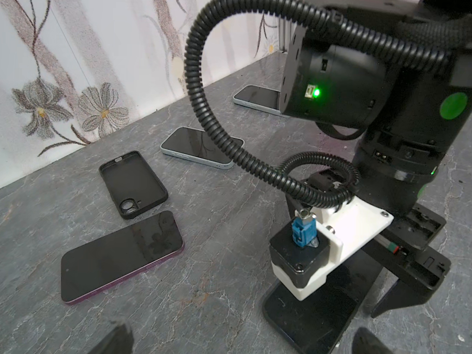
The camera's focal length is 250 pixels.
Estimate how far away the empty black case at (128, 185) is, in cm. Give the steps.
Physical size ≈ 7.6 cm
Edge pixels: (110, 195), (153, 172)
Apparent size = √((153 - 110)² + (195 - 172)²) = 49 px
Distance = focal length × physical size / apparent size = 250 × 7.6 / 49 = 38.8 cm
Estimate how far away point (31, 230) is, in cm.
37.0
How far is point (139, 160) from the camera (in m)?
0.455
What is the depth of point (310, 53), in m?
0.144
